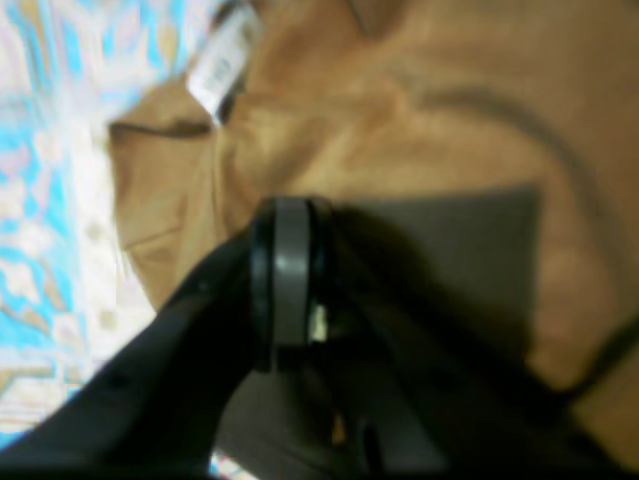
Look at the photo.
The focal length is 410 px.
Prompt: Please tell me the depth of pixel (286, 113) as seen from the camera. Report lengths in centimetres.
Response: Approx. 12.5 cm

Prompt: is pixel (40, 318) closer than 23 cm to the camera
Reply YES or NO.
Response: YES

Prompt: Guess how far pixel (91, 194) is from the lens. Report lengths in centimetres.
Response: Approx. 15.4 cm

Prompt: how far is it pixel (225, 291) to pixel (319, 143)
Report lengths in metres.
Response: Approx. 0.059 m

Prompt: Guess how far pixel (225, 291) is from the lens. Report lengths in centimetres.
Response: Approx. 8.5 cm

